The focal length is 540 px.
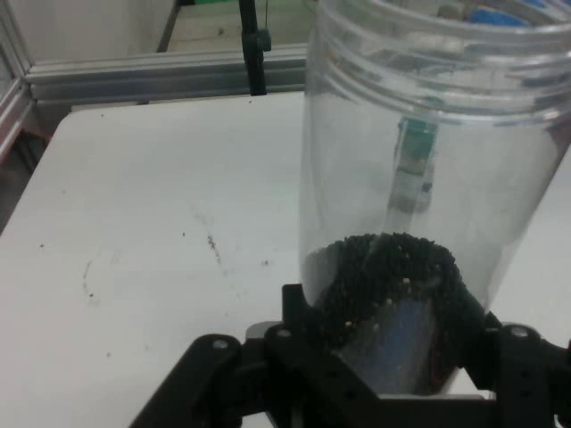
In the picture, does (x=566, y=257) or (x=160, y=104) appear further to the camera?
(x=160, y=104)

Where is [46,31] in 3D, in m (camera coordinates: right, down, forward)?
(-0.483, -0.371, 1.103)

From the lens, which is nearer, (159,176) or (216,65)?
(159,176)

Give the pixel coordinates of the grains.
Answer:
(388,277)

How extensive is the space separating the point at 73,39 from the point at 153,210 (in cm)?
86.3

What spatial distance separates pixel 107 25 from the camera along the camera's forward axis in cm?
146.5

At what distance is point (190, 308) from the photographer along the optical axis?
45.1cm

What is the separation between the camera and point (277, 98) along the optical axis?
69.8 cm

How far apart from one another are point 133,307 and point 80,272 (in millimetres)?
72

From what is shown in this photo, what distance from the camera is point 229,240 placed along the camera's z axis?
20.00 inches

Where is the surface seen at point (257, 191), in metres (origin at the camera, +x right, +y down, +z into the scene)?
(-0.029, -0.024, 0.559)

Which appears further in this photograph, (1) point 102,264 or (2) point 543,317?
(1) point 102,264

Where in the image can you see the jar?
[428,178]

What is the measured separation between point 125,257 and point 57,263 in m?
0.063

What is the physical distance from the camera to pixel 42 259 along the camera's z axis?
0.508m

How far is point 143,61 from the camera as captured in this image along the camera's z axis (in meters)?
0.901

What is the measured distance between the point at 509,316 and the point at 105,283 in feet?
1.108

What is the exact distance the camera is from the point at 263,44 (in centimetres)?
74.7

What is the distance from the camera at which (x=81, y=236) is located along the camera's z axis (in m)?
0.528
